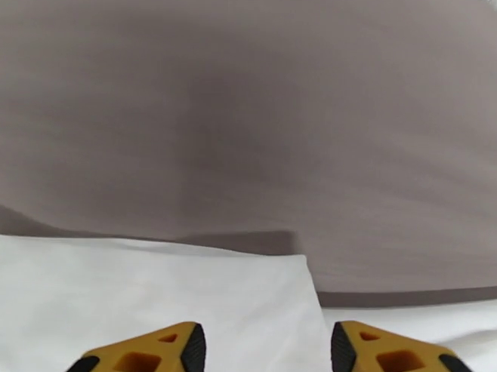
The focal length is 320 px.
Input: Looking at the image, how far left or right of the fingertips is the white cloth at (134,304)? Report lengths in centimeters.
Output: left: 5.8 cm
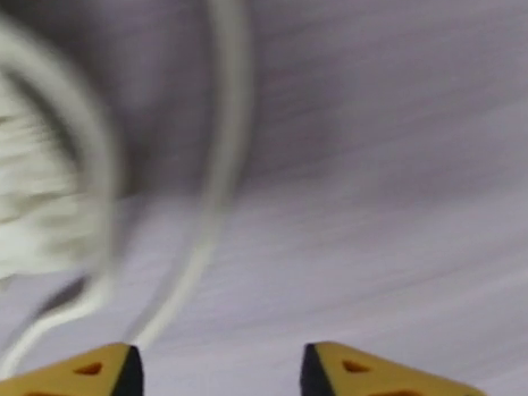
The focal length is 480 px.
Input: Looking at the image, how far left or right of the fingertips is the drawstring at (226,64)? Report lengths in centimeters.
Output: left: 0.4 cm
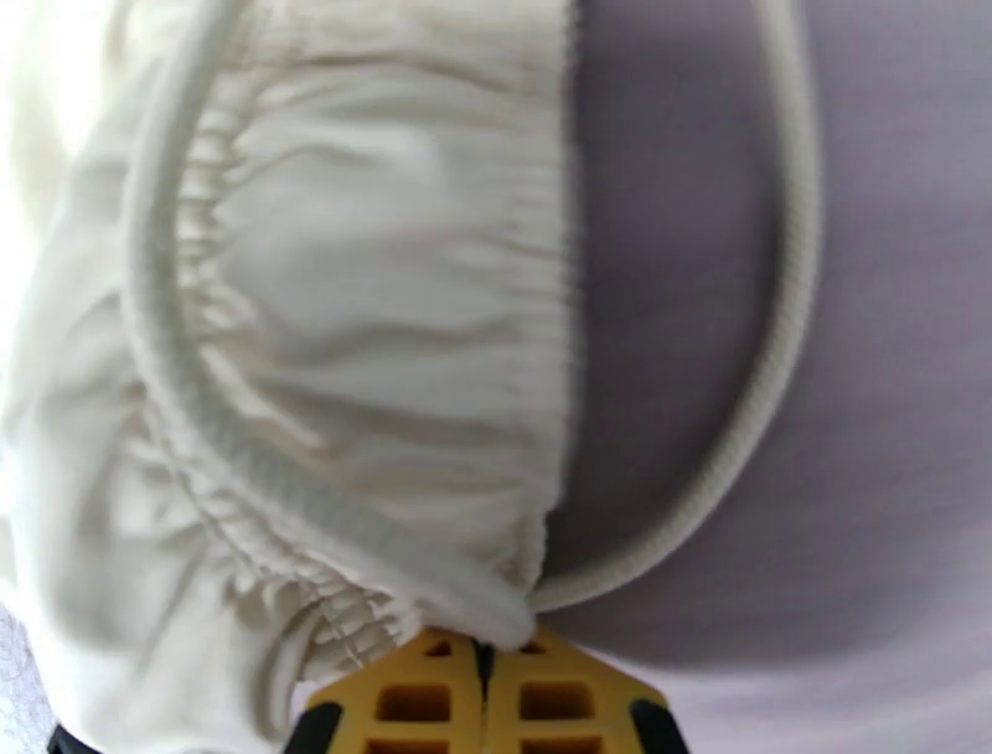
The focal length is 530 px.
Input: Looking at the image, how far left or right of the fingertips is the gathered waistband at (372,409)? Report lengths in centimeters.
Output: left: 2.1 cm
